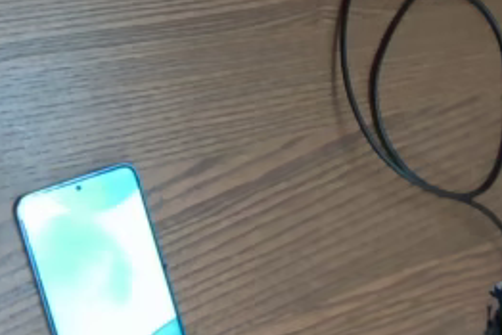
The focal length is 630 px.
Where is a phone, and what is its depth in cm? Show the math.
Pixel: (85, 223)
Endpoints: (49, 326), (169, 290)
Size in pixels = sqrt((169 - 49)**2 + (326 - 290)**2) = 125 px
Physical size ~ 7.4 cm
Distance = focal length * physical size / size in pixels = 630 * 7.4 / 125 = 37.3 cm
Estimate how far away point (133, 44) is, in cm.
40.3
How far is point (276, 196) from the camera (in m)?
0.439
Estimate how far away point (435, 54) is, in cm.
52.5
